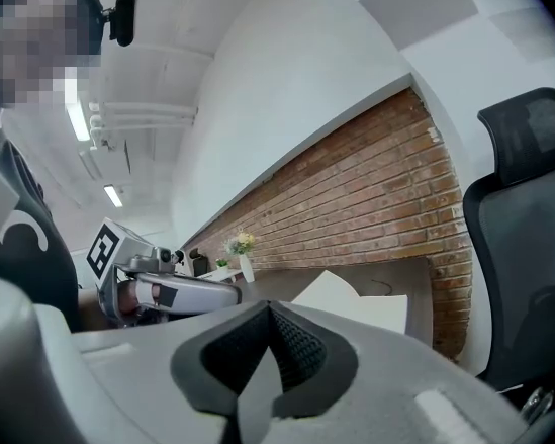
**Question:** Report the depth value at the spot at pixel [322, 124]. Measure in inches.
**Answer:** 23.9 in.

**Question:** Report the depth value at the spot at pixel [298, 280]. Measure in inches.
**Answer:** 31.4 in.

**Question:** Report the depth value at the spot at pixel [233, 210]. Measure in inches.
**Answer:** 60.8 in.

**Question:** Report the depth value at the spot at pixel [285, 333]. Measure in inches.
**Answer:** 3.1 in.

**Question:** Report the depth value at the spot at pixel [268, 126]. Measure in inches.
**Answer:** 32.5 in.

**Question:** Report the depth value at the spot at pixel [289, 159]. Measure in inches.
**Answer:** 33.6 in.

